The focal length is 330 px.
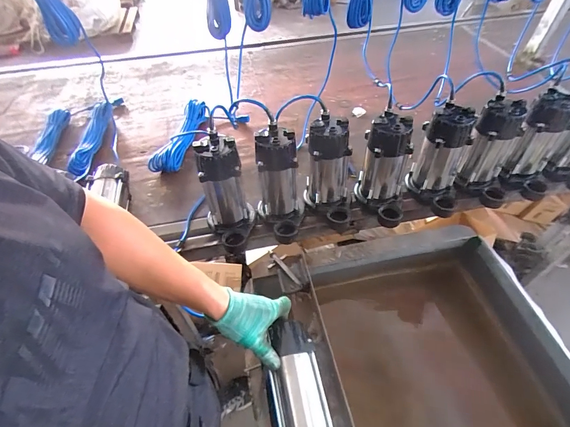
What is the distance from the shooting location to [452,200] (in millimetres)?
795

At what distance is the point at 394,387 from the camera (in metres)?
0.716

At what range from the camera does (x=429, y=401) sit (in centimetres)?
68.3

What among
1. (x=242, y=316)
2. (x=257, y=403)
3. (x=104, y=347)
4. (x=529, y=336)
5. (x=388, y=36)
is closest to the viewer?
(x=104, y=347)

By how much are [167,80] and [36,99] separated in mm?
484

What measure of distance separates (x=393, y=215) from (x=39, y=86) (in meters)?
1.451

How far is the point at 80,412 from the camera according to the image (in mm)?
229

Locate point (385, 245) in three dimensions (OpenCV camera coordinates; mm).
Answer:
(240, 76, 780)

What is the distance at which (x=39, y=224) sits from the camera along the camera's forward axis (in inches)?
9.65

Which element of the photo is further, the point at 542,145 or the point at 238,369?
the point at 238,369

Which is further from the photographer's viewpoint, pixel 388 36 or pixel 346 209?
pixel 388 36

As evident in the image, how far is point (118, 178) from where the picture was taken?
32.69 inches

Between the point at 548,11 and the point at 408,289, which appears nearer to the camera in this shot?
the point at 408,289

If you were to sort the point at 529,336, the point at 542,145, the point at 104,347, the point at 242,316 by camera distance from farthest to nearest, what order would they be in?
the point at 542,145 > the point at 529,336 > the point at 242,316 > the point at 104,347

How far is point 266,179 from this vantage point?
2.424ft

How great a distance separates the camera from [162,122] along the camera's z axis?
111.5 centimetres

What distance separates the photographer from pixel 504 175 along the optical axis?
0.846 meters

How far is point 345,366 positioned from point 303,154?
2.001 ft

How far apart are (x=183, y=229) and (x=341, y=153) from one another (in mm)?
431

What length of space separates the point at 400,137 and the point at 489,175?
0.325 m

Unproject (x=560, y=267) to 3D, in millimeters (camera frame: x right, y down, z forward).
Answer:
(1302, 253, 1540)

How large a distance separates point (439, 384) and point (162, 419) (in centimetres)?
62.6

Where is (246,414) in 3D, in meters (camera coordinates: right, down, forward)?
(-0.144, 0.744, 1.203)
